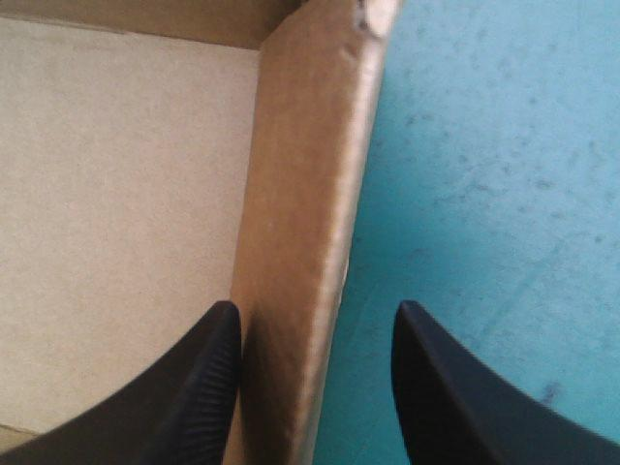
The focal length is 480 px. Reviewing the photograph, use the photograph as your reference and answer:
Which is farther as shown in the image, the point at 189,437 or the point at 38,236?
the point at 38,236

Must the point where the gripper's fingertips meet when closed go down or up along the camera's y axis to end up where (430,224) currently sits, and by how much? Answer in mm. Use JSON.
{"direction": "up", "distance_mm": 27}

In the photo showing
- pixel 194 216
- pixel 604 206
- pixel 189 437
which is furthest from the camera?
pixel 194 216

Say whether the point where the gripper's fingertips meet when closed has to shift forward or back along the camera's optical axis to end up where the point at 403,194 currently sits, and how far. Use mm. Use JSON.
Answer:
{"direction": "forward", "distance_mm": 52}

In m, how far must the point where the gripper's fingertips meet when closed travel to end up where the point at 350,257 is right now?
0.06

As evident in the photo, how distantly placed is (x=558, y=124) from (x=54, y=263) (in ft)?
0.66

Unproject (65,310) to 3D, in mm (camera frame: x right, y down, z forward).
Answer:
(-102, 42, 201)

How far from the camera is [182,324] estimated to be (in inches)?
7.64

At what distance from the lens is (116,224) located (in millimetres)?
194

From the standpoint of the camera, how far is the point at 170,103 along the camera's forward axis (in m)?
0.18

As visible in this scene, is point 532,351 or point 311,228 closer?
point 311,228

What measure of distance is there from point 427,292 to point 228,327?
3.75 inches

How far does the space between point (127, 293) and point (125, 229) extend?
26 millimetres

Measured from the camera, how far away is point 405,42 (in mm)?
169

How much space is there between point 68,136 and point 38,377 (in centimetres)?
10.4

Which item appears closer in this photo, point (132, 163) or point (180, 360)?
point (180, 360)

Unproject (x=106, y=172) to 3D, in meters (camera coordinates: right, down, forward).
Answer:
(-0.081, -0.015, 0.193)

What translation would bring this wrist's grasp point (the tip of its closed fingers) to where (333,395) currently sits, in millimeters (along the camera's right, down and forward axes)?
(8, 40, 65)

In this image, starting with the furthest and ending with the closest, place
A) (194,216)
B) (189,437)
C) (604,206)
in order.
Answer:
(194,216) > (604,206) > (189,437)

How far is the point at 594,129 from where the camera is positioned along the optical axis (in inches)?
6.37

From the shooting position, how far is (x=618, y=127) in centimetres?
16.0

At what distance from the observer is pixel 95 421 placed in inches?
2.74

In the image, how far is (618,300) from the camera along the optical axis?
166mm

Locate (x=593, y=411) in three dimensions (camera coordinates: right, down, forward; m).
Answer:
(0.101, 0.072, 0.172)

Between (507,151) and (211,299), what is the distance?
124mm

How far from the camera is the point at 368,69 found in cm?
8.1

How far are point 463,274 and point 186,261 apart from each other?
106mm
